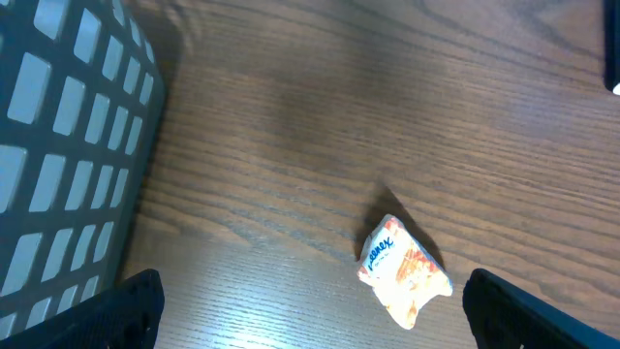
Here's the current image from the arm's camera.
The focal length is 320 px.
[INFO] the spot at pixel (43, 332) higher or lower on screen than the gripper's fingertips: lower
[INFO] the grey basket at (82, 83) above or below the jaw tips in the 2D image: above
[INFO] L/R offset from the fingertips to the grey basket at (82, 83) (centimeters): left: 10.9
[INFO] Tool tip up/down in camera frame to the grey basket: up
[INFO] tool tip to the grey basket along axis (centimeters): 8.2
